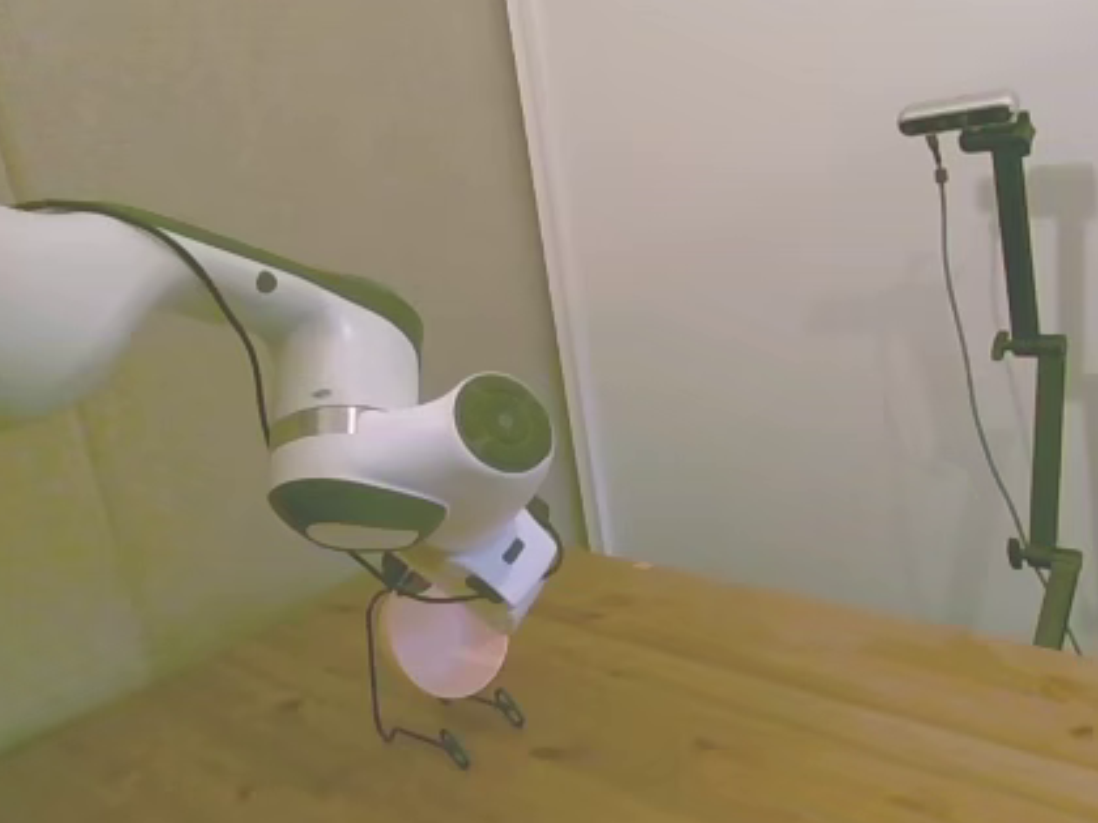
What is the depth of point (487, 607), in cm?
81.5
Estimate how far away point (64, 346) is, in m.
0.478
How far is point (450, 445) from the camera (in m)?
0.625
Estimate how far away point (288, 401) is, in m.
0.647
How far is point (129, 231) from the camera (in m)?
0.541
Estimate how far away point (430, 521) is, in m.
0.654
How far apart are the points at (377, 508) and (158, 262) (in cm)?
18.9
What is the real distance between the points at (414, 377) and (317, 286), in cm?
8.6
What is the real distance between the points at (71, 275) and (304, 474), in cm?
18.1
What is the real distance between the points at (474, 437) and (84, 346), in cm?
22.0
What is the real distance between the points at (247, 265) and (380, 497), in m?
0.160
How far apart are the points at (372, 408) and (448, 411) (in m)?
0.052
